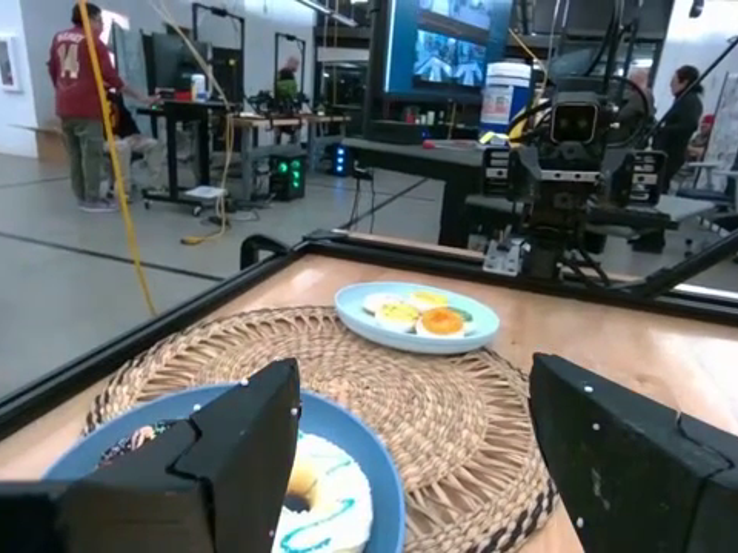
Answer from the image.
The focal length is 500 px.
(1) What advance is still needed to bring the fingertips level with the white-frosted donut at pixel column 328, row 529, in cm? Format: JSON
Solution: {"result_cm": 8.8}
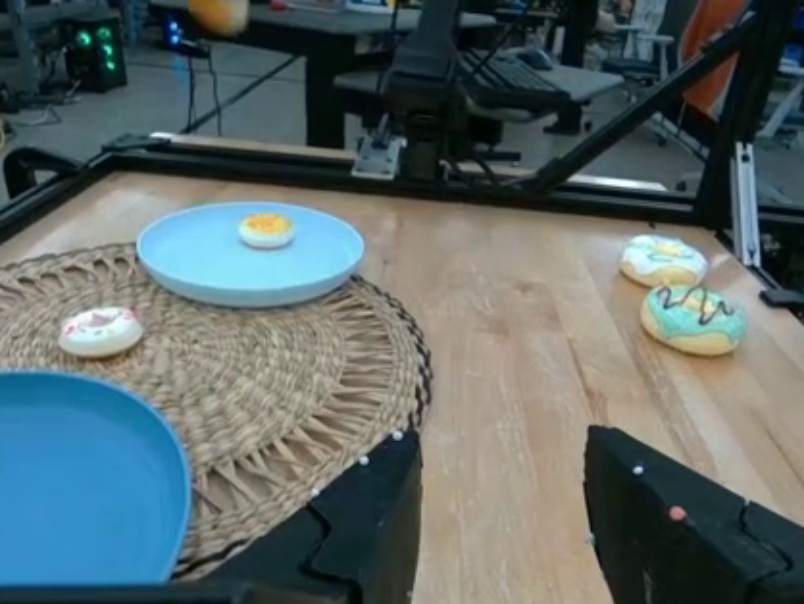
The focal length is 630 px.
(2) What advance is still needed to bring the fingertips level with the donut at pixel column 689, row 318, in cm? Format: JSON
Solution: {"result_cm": 36.8}
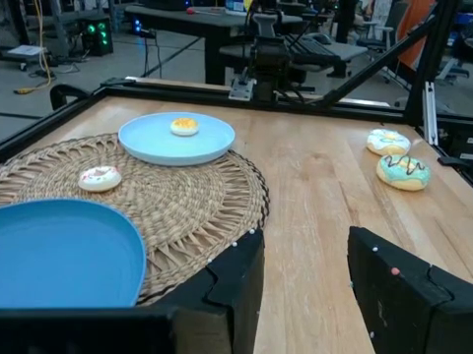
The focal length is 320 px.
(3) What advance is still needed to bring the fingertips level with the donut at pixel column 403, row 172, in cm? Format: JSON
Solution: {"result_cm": 36.6}
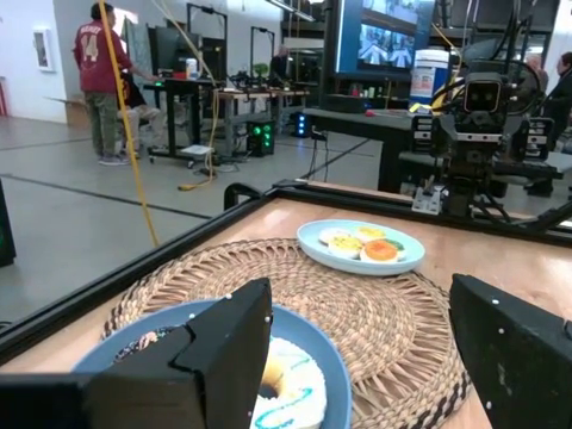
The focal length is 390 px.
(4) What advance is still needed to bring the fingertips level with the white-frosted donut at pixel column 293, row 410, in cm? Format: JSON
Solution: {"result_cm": 8.9}
